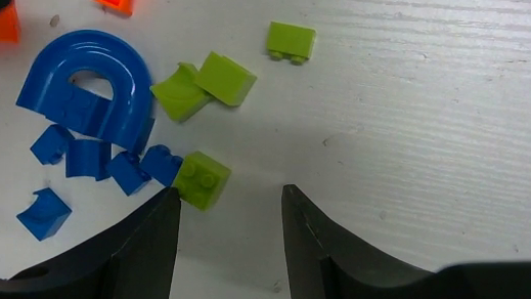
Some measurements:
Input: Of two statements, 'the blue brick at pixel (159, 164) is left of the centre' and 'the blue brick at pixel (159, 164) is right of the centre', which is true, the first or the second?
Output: The first
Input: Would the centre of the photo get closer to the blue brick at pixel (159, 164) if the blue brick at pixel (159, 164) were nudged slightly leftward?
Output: No
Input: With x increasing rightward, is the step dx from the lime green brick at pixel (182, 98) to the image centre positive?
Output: Yes
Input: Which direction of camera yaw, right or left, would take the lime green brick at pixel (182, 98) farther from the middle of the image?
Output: Right
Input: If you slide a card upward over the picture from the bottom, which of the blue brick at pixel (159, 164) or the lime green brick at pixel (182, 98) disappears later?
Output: The lime green brick
